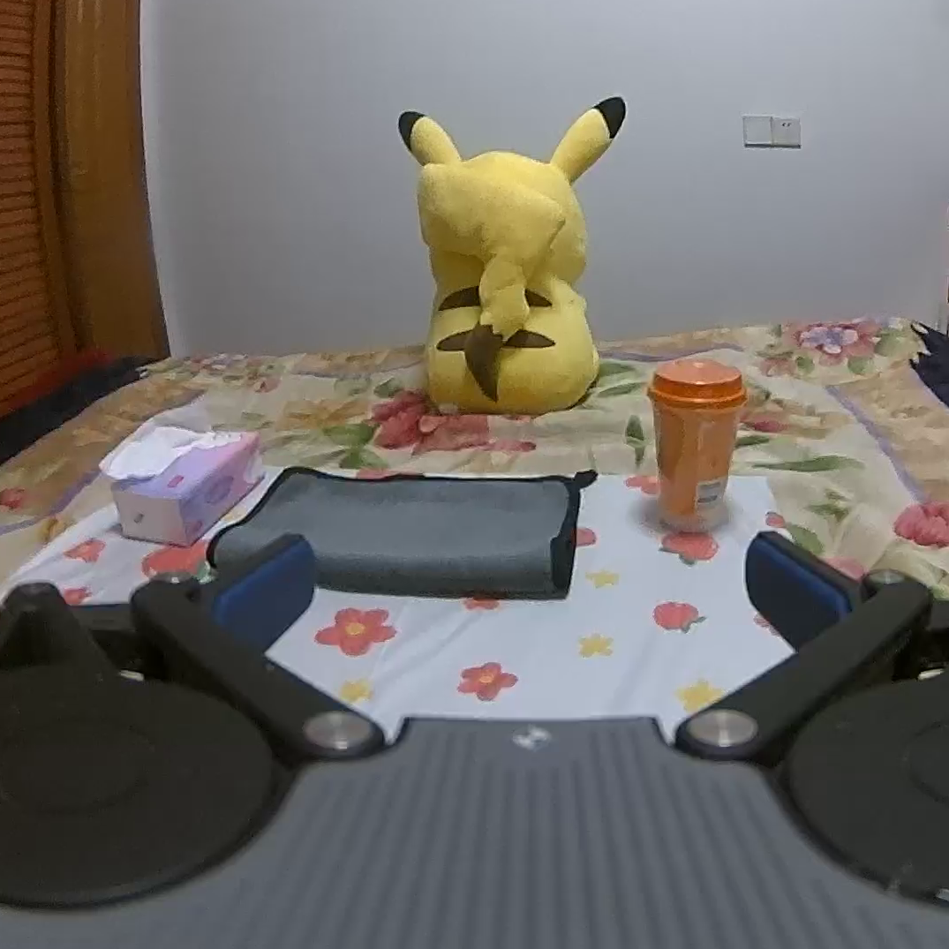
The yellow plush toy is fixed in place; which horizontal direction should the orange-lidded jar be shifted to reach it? left
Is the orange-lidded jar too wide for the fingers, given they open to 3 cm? yes
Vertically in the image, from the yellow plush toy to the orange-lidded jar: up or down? down
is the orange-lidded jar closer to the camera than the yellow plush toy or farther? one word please closer
